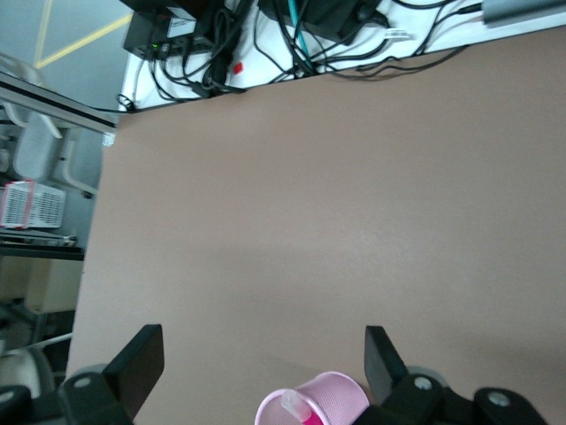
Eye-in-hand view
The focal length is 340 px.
1. I need to center on the light pink translucent plastic cup at (320, 402). Shift left or right? Use a full sentence.
To line up with the light pink translucent plastic cup at (320, 402), the gripper must shift right.
2. In gripper-forward terms, how far away is the light pink translucent plastic cup at (320, 402) from the tips? Use a full sentence.
For the fingertips to be even with the light pink translucent plastic cup at (320, 402), the arm must advance 5.7 inches.
